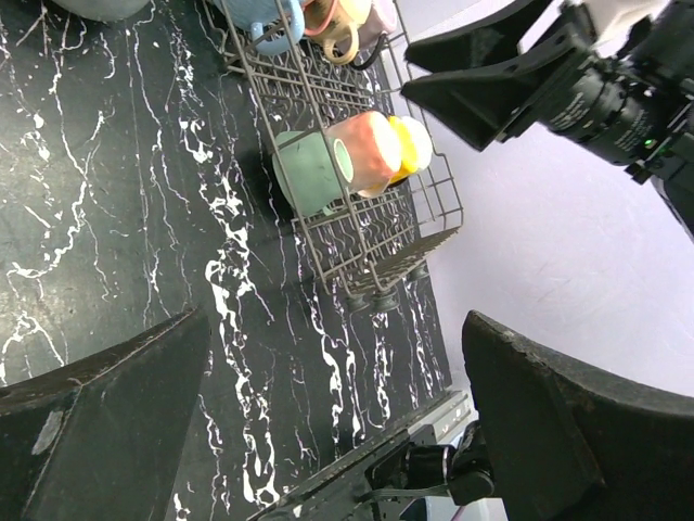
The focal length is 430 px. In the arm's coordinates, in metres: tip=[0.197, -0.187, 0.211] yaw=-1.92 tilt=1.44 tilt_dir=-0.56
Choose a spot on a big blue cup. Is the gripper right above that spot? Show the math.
Big blue cup: at (252, 15)
Where the gripper would land: (52, 376)
Offset right in the picture ≈ 0.069 m
Offset up in the picture ≈ 0.385 m
Picture right, in the arm's axes = (cos(yaw), sin(yaw)) = (cos(-1.92), sin(-1.92)) = (-0.342, -0.940)
Picture up, in the arm's axes = (-sin(yaw), cos(yaw)) = (0.940, -0.342)
Move = offset right · picture right + offset up · picture up = 0.069 · (-0.342, -0.940) + 0.385 · (0.940, -0.342) = (0.338, -0.197) m
Goal = tip + move = (0.197, -0.187) + (0.338, -0.197) = (0.535, -0.384) m
Distance to move = √(0.338² + (-0.197)²) = 0.391 m
Lined up (within 0.02 m)? 0.391 ≥ 0.02, so no
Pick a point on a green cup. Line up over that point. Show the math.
Green cup: at (307, 163)
Where the gripper would land: (52, 376)
Offset right in the picture ≈ 0.149 m
Offset up in the picture ≈ 0.231 m
Picture right, in the arm's axes = (cos(yaw), sin(yaw)) = (cos(-1.92), sin(-1.92)) = (-0.342, -0.940)
Picture up, in the arm's axes = (-sin(yaw), cos(yaw)) = (0.940, -0.342)
Move = offset right · picture right + offset up · picture up = 0.149 · (-0.342, -0.940) + 0.231 · (0.940, -0.342) = (0.166, -0.219) m
Goal = tip + move = (0.197, -0.187) + (0.166, -0.219) = (0.363, -0.406) m
Distance to move = √(0.166² + (-0.219)²) = 0.275 m
Lined up before the move (within 0.02 m)? 0.275 ≥ 0.02, so no
